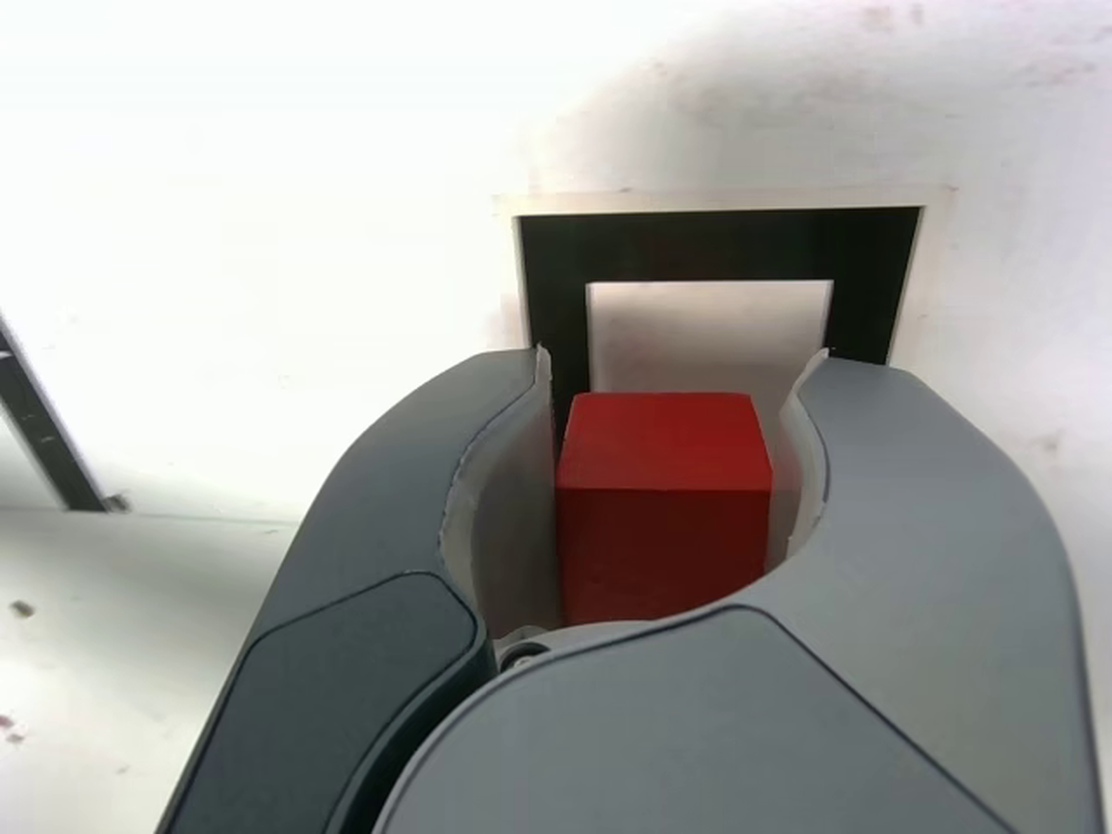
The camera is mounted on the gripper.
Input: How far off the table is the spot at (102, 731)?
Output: About 0.0 centimeters.
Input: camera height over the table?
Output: About 16.8 centimeters.
